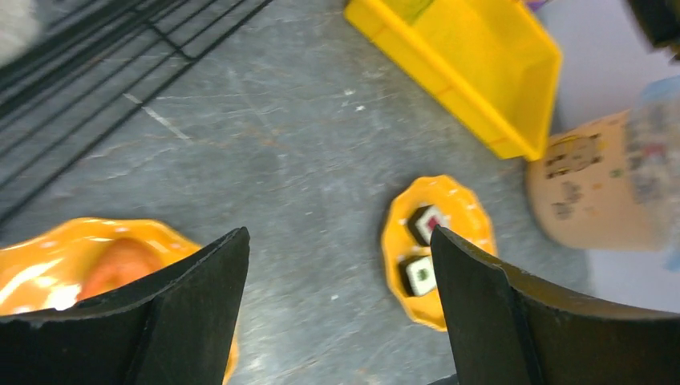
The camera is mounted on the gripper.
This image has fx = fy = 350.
the yellow tray at x=473, y=56 → the spot at pixel x=320, y=17 length ... 287 mm.
the spot at pixel x=633, y=120 → the spot at pixel x=299, y=168 length ... 446 mm.
the spot at pixel x=245, y=294 → the spot at pixel x=515, y=359 length ... 296 mm.
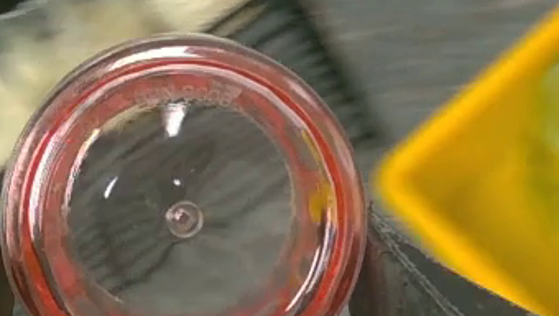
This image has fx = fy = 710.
the spot at pixel x=400, y=199 → the spot at pixel x=477, y=224 length ... 66 mm.
the spot at pixel x=321, y=122 → the spot at pixel x=242, y=203 length ... 20 mm.
the spot at pixel x=119, y=12 → the spot at pixel x=66, y=142 length ... 238 mm.
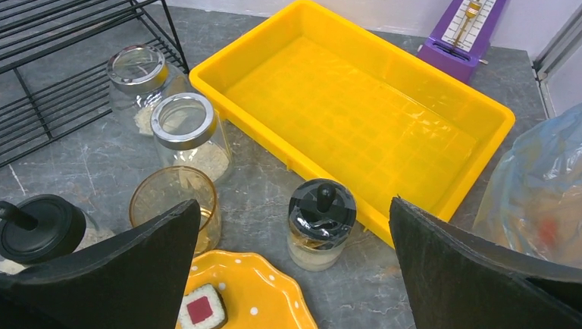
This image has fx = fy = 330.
the yellow tray at x=356, y=114 → the spot at pixel x=344, y=322 length ... 284 mm.
the spot at pixel x=117, y=75 → the black-lidded jar at x=320, y=221 length ... 298 mm.
the spot at pixel x=349, y=108 → the spot at pixel x=580, y=204 length ... 354 mm.
